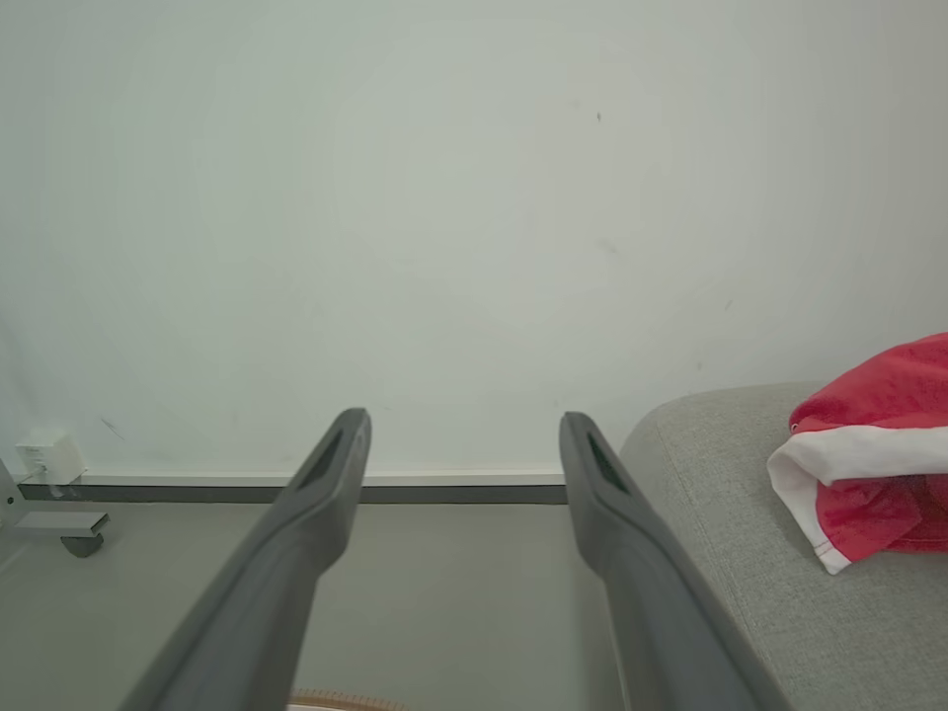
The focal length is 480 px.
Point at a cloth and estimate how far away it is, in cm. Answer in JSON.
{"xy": [930, 462], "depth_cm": 22.0}
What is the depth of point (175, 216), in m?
0.692
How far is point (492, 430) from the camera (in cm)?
79.5
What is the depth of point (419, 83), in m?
0.583
